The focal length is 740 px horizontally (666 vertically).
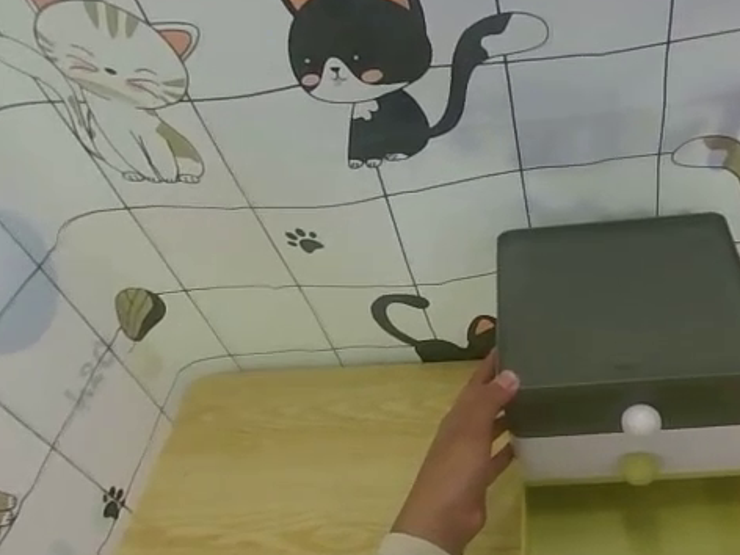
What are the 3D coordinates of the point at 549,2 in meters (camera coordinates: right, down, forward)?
(0.122, -0.208, 0.506)

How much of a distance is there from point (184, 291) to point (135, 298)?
0.045m

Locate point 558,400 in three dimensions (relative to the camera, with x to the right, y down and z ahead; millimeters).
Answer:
(135, 98, 519)

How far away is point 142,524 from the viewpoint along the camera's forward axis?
766 mm

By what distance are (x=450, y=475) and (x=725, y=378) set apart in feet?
0.675

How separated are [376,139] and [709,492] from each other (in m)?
0.437

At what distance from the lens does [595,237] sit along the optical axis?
0.631 m

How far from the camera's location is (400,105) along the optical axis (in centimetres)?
59.7

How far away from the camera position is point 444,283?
0.728 metres

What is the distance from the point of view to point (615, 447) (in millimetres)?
552

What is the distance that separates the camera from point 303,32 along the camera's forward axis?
0.558m

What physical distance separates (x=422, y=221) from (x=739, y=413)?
324 mm

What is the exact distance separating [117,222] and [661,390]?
0.506 m

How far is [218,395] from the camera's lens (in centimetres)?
86.8

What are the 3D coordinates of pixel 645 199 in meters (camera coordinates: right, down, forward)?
(0.247, -0.080, 0.646)

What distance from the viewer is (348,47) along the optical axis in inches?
22.16

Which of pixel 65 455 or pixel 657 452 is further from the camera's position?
pixel 65 455

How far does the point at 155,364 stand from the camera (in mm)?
825

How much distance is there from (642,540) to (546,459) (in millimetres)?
139
